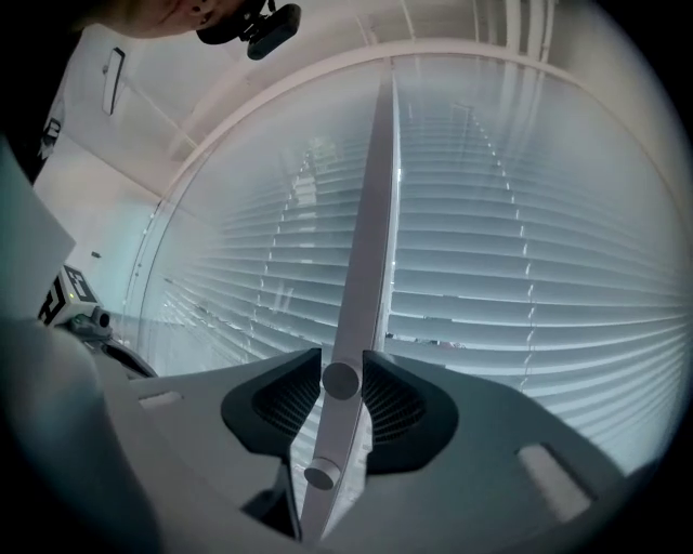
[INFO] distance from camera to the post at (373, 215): 17 cm
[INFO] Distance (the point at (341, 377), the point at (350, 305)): 6 cm
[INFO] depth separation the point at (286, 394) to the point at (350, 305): 8 cm
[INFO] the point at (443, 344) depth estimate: 13 cm
